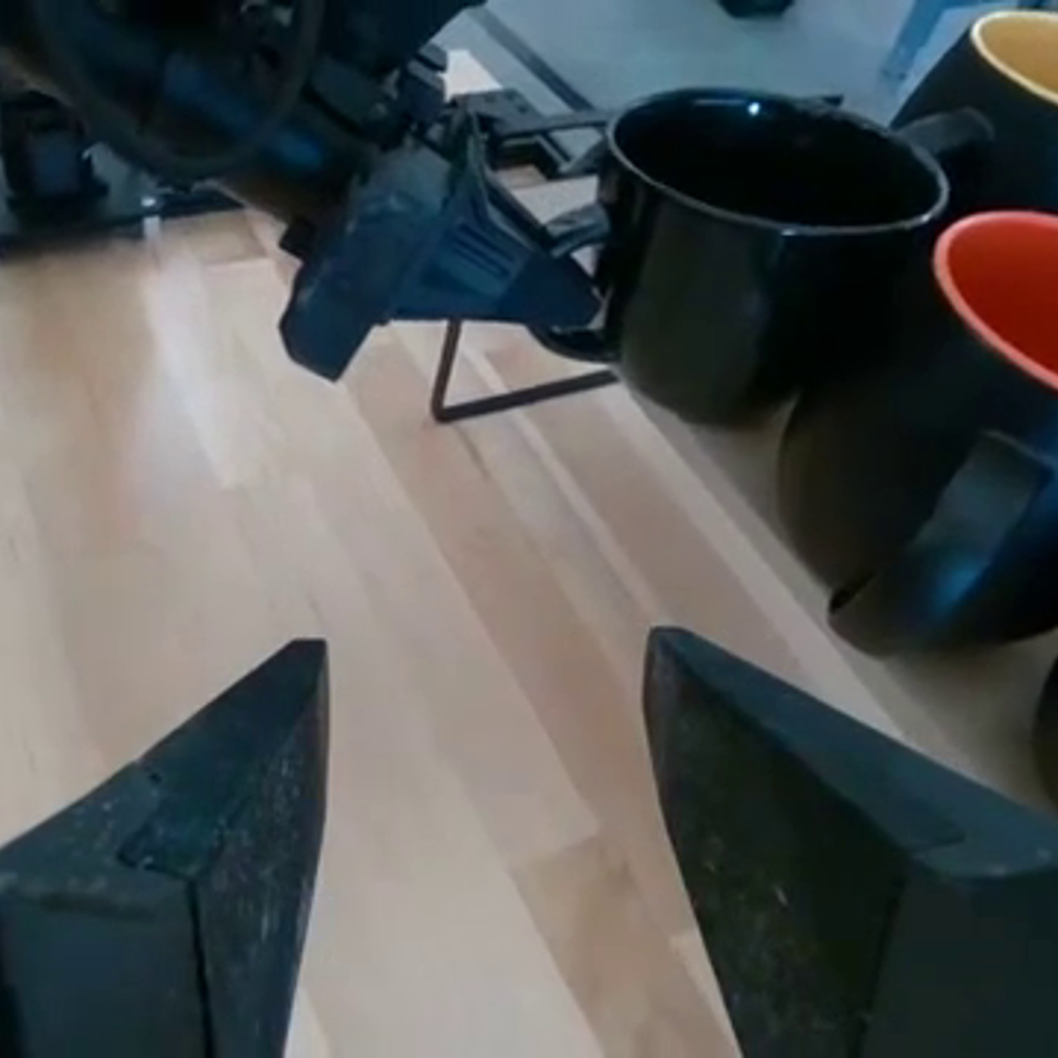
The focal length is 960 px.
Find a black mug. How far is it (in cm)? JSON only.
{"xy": [1003, 465], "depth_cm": 23.4}
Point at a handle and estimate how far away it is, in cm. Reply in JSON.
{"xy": [900, 606], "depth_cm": 25.9}
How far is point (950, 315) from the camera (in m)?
0.245
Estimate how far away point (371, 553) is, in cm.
48.9
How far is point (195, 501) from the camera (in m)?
0.496
